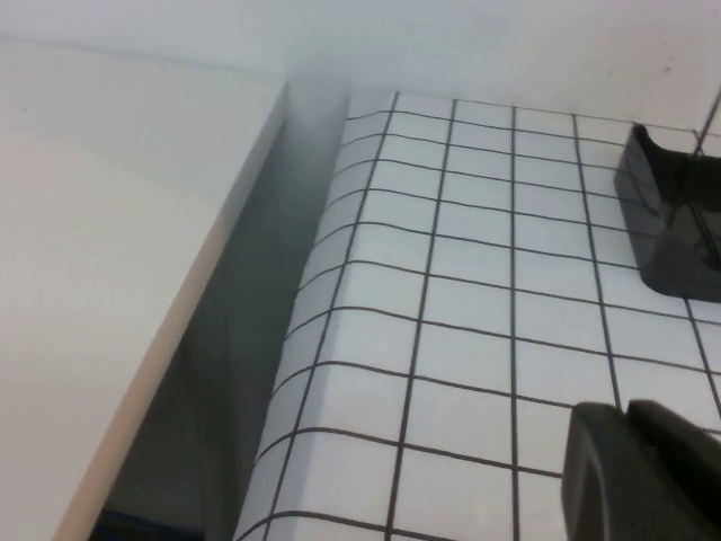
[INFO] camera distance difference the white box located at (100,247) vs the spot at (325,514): 12 centimeters.
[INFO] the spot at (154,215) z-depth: 42 centimeters.
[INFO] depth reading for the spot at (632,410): 11 centimeters.
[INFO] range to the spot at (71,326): 34 centimeters.
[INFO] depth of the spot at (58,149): 47 centimeters.
